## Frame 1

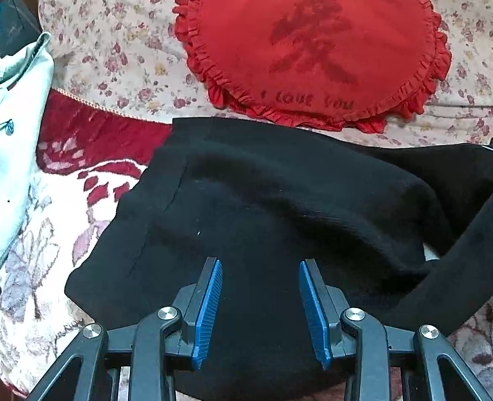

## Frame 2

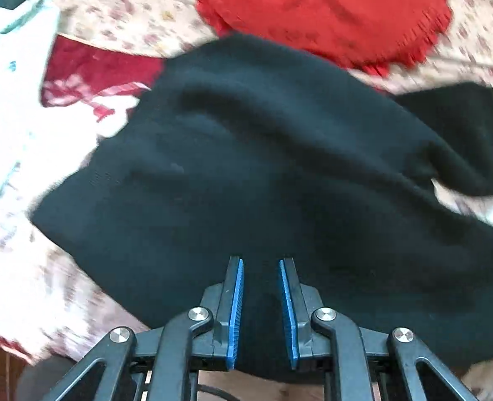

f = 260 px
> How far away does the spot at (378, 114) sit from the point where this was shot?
The distance from the camera to the spot at (378, 114) is 16.9 centimetres.
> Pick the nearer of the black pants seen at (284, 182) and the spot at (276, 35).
Between the black pants seen at (284, 182) and the spot at (276, 35), the lens is nearest to the black pants seen at (284, 182).
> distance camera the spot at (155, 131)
Measured from the camera, the spot at (155, 131) is 18.6 centimetres away.
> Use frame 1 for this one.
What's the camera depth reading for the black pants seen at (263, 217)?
The depth of the black pants seen at (263, 217) is 19.7 centimetres.
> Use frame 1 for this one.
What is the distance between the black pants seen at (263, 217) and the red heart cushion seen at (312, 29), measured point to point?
In the real scene, the black pants seen at (263, 217) and the red heart cushion seen at (312, 29) are separated by 25.2 centimetres, point to point.
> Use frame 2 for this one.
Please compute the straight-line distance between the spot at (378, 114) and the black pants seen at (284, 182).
In the real scene, the spot at (378, 114) and the black pants seen at (284, 182) are separated by 9.5 centimetres, point to point.
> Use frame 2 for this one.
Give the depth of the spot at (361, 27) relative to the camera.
The distance between the camera and the spot at (361, 27) comes out to 27.8 centimetres.
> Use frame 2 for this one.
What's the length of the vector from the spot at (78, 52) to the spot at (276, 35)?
A string stretched from the spot at (78, 52) to the spot at (276, 35) would measure 31.4 centimetres.
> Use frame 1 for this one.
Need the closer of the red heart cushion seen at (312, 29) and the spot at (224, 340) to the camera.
When the red heart cushion seen at (312, 29) and the spot at (224, 340) are compared by distance to the camera, the closer is the spot at (224, 340).
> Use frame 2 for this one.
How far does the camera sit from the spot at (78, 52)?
The depth of the spot at (78, 52) is 29.3 centimetres.
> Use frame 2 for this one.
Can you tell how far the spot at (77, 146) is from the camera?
The spot at (77, 146) appears at a camera distance of 20.6 centimetres.
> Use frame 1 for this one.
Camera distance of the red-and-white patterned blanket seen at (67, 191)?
The camera sees the red-and-white patterned blanket seen at (67, 191) at a depth of 25.5 centimetres.
